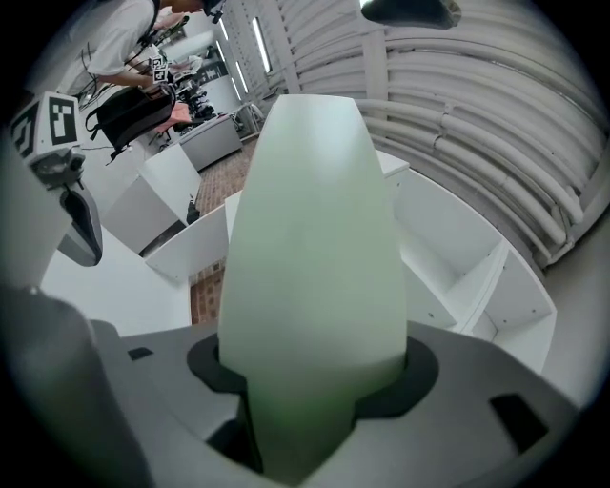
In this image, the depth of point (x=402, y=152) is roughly thirty-seven inches.
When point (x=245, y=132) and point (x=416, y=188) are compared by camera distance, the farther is point (x=245, y=132).
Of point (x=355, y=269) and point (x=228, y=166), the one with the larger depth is point (x=228, y=166).
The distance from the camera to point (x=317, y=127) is three inches.
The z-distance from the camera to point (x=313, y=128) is three inches.
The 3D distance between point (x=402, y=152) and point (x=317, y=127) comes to fifty-three inches.
